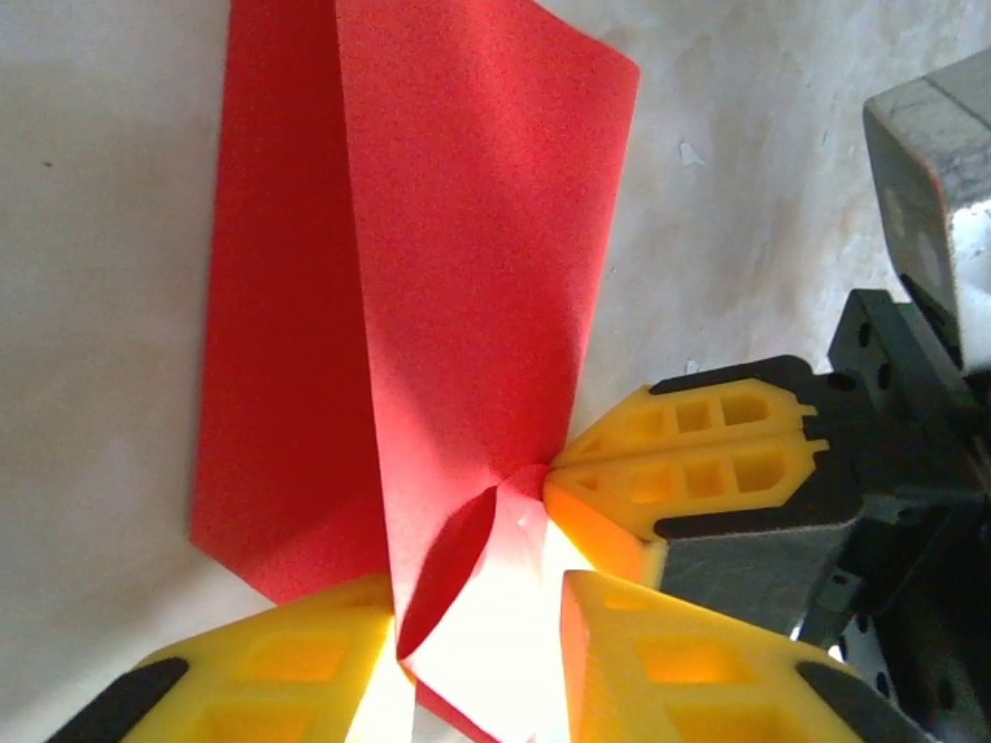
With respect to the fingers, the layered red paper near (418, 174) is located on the left.
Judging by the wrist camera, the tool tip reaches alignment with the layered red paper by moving up.
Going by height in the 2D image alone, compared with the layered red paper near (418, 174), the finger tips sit lower.
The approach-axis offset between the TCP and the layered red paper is 0.039 metres.
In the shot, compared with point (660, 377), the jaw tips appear lower.
